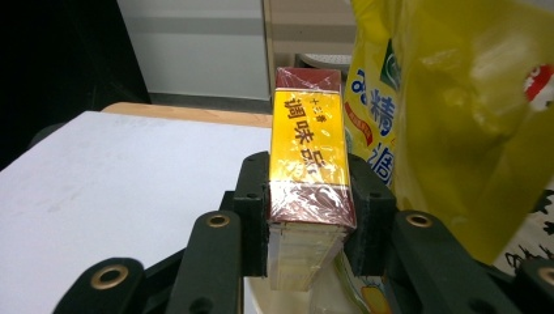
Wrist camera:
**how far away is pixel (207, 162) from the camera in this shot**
13.6 inches.

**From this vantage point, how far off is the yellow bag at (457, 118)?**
3.9 inches.

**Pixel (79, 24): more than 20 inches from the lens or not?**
Yes.

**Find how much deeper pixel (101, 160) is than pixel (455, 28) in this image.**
10.5 inches.

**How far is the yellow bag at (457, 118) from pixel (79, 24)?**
54.2 inches.

